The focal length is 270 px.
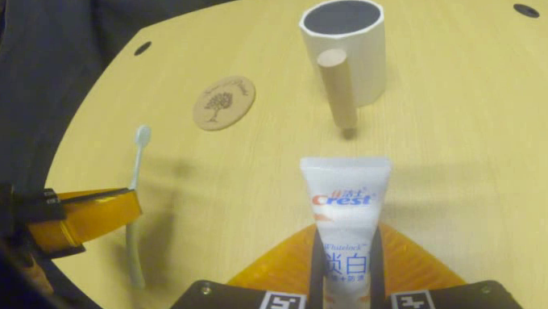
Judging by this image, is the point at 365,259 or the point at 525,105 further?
the point at 525,105

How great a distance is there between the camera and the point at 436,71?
0.227 meters

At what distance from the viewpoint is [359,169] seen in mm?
112

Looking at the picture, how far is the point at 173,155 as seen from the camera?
305 millimetres

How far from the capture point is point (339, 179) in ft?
0.375

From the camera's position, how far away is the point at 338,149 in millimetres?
230

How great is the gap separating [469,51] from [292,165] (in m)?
0.260

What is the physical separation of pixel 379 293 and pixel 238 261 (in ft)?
0.526

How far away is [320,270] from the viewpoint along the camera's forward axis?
0.106 meters

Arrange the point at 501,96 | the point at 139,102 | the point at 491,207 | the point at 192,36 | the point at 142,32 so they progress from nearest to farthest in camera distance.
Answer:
the point at 491,207 < the point at 501,96 < the point at 139,102 < the point at 192,36 < the point at 142,32

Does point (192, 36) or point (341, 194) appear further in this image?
point (192, 36)

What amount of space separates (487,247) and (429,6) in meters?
0.395

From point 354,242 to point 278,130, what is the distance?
6.70 inches

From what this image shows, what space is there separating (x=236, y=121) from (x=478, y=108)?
26.0cm

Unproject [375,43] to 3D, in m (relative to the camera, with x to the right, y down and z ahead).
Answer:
(0.077, -0.100, 0.177)

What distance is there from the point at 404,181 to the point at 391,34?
0.760ft

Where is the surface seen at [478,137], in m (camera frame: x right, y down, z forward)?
(0.179, -0.011, 0.177)

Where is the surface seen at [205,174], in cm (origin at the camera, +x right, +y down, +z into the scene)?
(-7.4, 2.6, 27.2)

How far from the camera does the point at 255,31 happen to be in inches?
15.34

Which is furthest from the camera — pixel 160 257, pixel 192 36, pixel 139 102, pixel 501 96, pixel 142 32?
pixel 142 32

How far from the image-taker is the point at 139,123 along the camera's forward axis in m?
0.368

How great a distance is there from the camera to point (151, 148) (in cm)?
32.6

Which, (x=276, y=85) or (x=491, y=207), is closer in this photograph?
(x=491, y=207)
